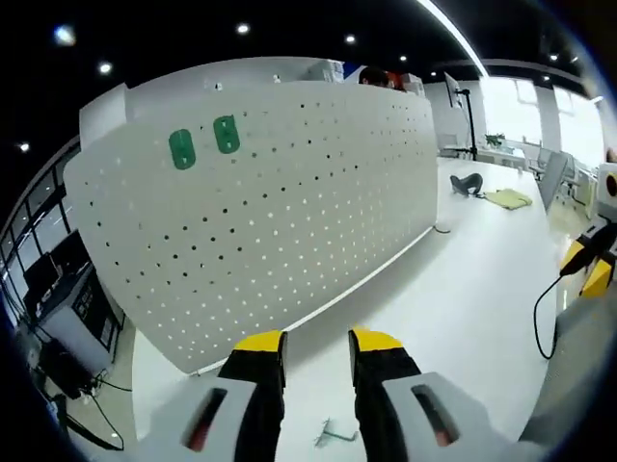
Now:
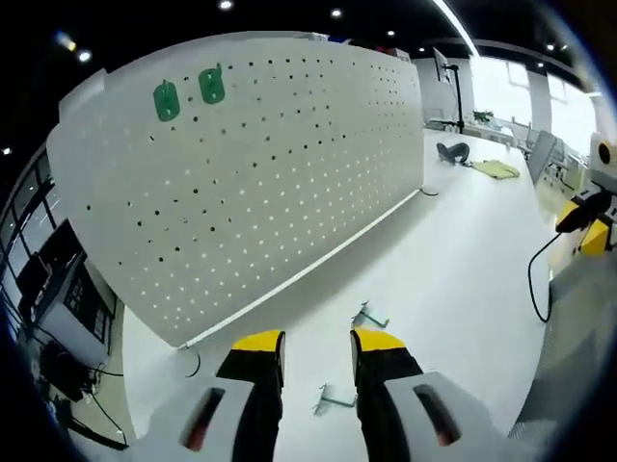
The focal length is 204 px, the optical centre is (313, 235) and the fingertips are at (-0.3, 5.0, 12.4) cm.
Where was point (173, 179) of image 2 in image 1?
[188, 225]
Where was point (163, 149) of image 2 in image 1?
[179, 195]
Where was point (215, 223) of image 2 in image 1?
[231, 268]
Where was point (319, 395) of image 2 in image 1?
[321, 429]
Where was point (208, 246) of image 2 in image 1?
[225, 289]
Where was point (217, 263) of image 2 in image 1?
[232, 304]
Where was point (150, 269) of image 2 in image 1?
[167, 306]
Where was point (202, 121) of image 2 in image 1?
[218, 170]
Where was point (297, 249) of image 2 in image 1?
[309, 292]
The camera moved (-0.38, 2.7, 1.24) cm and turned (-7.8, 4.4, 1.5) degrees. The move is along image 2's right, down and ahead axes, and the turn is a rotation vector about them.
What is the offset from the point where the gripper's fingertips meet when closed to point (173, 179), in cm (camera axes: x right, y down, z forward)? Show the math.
In image 1: (188, 225)
Lens distortion: too large to triangulate
Depth by eye ≈ 17.4 cm
Right of the camera ≈ -15.1 cm
Down from the camera ≈ -6.0 cm
Offset = (right, down, depth) − fingertips = (-15.1, -6.0, 17.4) − (-0.3, 5.0, 12.4) = (-14.8, -11.0, 5.0) cm
Between the fingers? no
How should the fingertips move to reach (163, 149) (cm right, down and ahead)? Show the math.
In image 1: (179, 195)
Lens distortion: too large to triangulate
Depth by eye ≈ 15.4 cm
Right of the camera ≈ -15.5 cm
Down from the camera ≈ -8.9 cm
Offset = (right, down, depth) − fingertips = (-15.5, -8.9, 15.4) − (-0.3, 5.0, 12.4) = (-15.2, -13.9, 3.0) cm
Between the fingers? no
